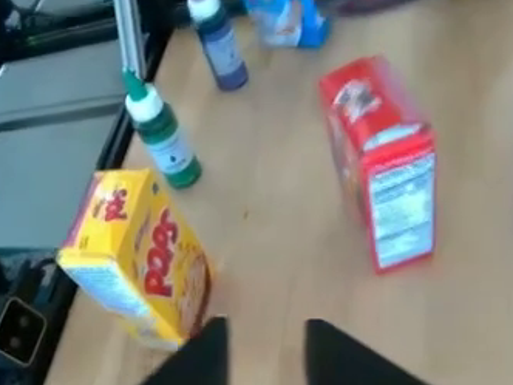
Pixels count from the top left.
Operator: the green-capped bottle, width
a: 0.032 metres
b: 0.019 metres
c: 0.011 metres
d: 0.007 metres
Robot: a
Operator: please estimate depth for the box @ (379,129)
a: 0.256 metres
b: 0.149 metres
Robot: a
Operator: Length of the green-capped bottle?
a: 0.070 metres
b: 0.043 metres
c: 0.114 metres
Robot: c
